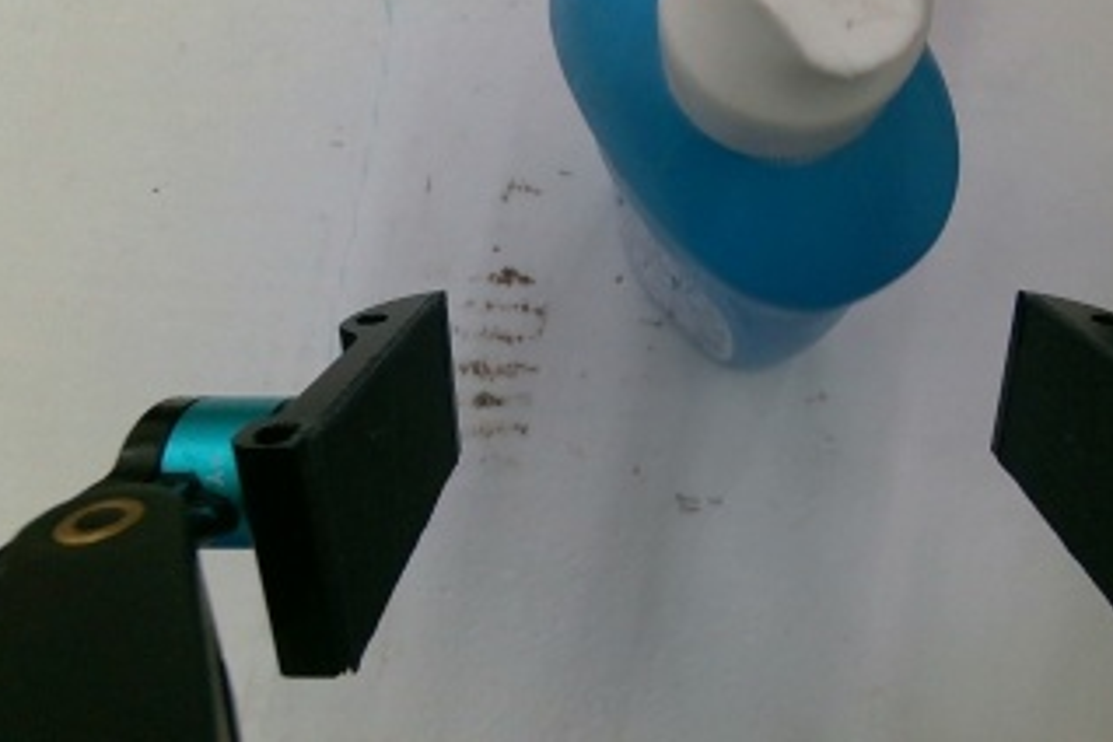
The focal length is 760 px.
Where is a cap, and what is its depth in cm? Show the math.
Pixel: (792, 5)
Edges: (663, 31), (925, 31)
Size in pixels = 925 - 663 = 262 px
Physical size ~ 3.0 cm
Depth = focal length * physical size / size in pixels = 760 * 3.0 / 262 = 8.7 cm
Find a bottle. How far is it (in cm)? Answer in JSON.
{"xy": [740, 8], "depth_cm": 8.2}
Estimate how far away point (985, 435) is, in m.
0.268
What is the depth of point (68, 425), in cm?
27.7
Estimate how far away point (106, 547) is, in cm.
6.1
